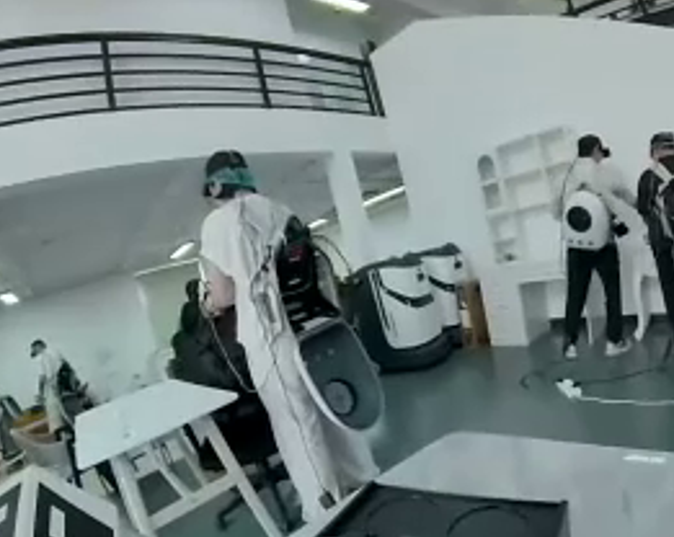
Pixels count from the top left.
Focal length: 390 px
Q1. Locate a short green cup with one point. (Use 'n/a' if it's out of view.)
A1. n/a

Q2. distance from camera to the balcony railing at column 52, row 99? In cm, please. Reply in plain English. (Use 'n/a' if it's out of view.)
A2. It's roughly 282 cm from the lens.

